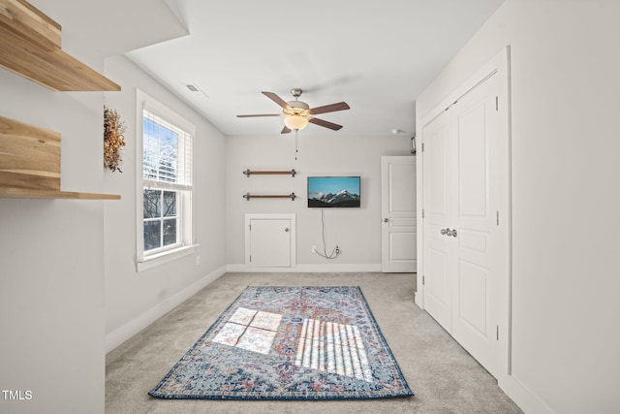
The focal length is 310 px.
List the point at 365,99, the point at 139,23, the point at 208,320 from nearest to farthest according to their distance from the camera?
the point at 139,23
the point at 208,320
the point at 365,99

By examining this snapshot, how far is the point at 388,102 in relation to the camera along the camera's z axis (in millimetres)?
3922

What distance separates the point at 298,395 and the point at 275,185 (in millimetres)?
4082

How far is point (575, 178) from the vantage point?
143cm

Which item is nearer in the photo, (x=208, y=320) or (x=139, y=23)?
(x=139, y=23)

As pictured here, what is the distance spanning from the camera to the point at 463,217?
260 cm

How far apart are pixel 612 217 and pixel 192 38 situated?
2.78m

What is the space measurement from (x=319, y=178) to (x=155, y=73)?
3.15 meters

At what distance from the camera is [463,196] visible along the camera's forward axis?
259 cm

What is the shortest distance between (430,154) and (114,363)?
3.38 metres

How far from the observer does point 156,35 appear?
7.19 feet

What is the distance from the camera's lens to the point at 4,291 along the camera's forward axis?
42.3 inches

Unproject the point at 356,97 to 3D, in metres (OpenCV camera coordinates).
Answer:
(0.55, -1.32, 3.75)

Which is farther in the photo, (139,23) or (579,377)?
(139,23)

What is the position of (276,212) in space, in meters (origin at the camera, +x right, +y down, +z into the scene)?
(-0.61, 0.11, 5.65)

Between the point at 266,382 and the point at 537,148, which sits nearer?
the point at 537,148

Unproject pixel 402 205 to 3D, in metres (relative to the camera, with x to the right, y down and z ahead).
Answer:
(1.64, -0.03, 5.52)

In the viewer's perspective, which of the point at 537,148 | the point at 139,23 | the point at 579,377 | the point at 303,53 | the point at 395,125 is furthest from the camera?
the point at 395,125

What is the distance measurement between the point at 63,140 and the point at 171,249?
259 centimetres

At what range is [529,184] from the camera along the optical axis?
5.80 ft

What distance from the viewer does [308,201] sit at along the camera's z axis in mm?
5605

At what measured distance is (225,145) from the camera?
222 inches

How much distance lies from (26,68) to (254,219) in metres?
4.63
